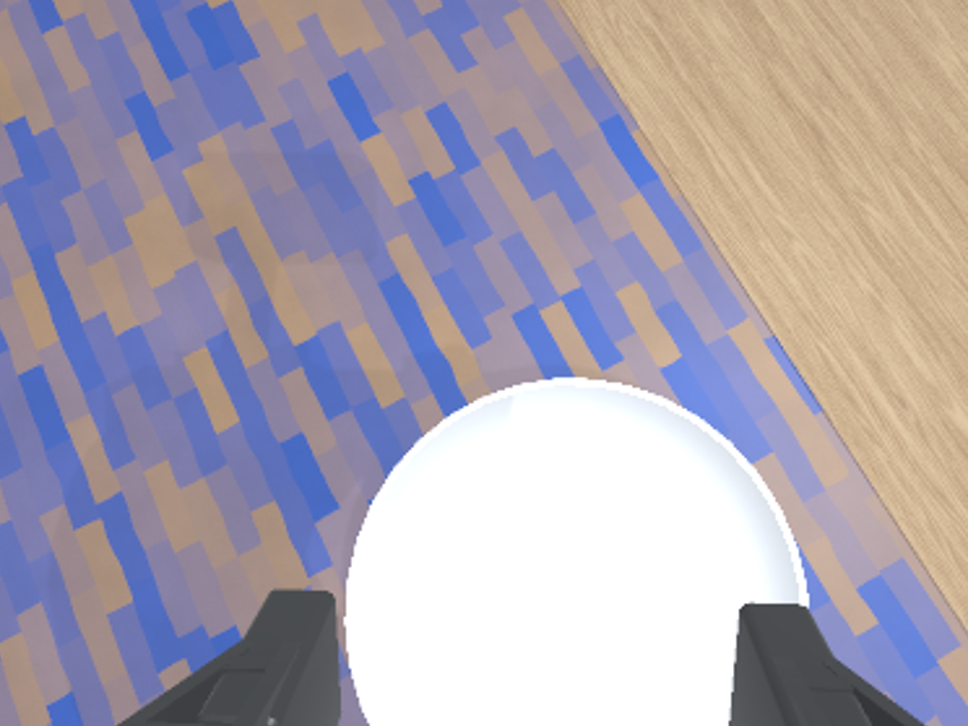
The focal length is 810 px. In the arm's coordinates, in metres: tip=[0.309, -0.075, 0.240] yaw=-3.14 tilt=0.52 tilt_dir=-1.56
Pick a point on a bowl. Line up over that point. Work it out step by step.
Bowl: pixel (565, 620)
Spot straight below the gripper: (540, 584)
Gap right in the picture ≈ 0.013 m
Gap up in the picture ≈ -0.016 m
Picture right, in the arm's axes = (cos(yaw), sin(yaw)) = (cos(-3.14), sin(-3.14)) = (-1.000, -0.002)
Picture up, in the arm's axes = (-sin(yaw), cos(yaw)) = (0.002, -1.000)
Move = gap right × picture right + gap up × picture up = 0.013 × (-1.000, -0.002) + (-0.016) × (0.002, -1.000) = (-0.013, 0.016) m
Target = tip + move = (0.309, -0.075) + (-0.013, 0.016) = (0.296, -0.059) m
Distance to move = √((-0.013)² + 0.016²) = 0.021 m
Lined up before the move (within 0.02 m)? 0.021 ≥ 0.02, so no
